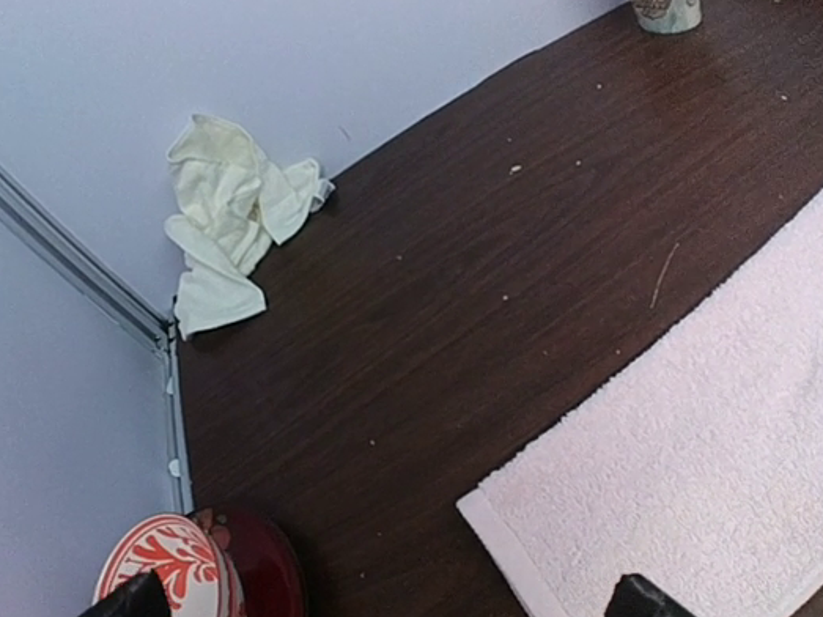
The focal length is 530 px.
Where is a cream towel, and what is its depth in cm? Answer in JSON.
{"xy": [239, 203], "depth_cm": 50.1}
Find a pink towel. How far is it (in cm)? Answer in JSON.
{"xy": [712, 472], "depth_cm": 22.0}
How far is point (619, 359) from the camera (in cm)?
28.4
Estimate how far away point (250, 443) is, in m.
0.384
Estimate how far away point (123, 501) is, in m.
0.391
